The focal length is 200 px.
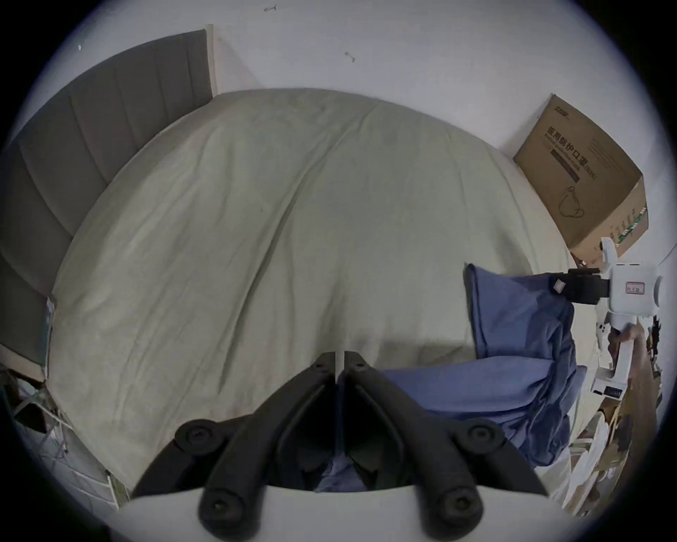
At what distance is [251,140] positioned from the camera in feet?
1.066

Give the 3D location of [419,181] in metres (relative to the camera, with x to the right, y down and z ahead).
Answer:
(0.146, -0.164, 0.323)

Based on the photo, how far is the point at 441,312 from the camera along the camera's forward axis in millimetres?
211

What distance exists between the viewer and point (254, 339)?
0.560ft

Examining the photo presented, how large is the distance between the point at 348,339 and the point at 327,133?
40.7 centimetres

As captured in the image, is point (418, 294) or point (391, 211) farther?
point (391, 211)

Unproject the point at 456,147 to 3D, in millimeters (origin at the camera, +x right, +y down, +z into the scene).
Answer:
(363, -384, 473)

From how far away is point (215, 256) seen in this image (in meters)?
0.203

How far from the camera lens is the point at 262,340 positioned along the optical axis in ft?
0.564

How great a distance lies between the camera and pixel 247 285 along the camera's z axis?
0.193m

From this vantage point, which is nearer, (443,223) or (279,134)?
(443,223)

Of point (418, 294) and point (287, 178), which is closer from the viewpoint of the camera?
point (418, 294)

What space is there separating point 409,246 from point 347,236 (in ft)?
0.266

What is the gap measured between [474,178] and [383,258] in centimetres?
38.7

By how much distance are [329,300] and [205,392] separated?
0.514 feet

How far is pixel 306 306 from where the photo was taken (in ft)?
0.634

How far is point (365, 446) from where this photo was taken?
6.8 cm
